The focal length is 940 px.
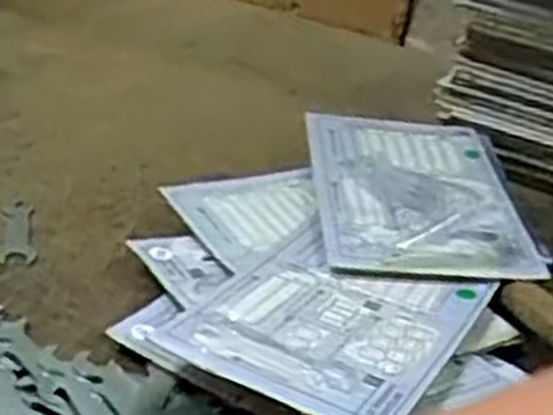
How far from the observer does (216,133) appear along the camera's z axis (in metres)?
1.012

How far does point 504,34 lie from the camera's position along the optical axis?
0.842m

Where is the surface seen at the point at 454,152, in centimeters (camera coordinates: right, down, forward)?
(15.1, -4.5, 82.8)

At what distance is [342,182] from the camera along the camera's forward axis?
743 millimetres

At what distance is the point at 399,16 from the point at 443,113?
0.315m

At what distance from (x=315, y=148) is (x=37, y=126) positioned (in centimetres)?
26.0

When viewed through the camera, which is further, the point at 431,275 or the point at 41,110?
the point at 41,110

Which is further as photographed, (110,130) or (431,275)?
(110,130)

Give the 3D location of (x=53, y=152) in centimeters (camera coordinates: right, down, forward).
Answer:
(-19.6, -4.8, 82.5)

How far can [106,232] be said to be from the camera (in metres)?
0.720

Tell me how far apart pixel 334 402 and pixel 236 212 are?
0.786ft

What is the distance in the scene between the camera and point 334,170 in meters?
0.765

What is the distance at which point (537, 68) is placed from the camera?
83.8cm

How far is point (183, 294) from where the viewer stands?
24.53 inches

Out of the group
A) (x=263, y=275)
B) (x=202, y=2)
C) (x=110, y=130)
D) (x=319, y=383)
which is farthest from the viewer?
(x=202, y=2)

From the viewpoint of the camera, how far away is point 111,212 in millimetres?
747

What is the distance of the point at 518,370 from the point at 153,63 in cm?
57.6

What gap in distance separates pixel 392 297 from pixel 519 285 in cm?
8.7

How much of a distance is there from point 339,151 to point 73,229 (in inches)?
8.91

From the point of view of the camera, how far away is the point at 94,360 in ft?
1.863

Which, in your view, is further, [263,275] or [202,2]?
[202,2]

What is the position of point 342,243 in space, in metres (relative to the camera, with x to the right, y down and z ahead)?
(0.046, 0.026, 0.675)

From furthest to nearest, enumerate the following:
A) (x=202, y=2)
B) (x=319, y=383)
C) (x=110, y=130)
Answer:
1. (x=202, y=2)
2. (x=110, y=130)
3. (x=319, y=383)
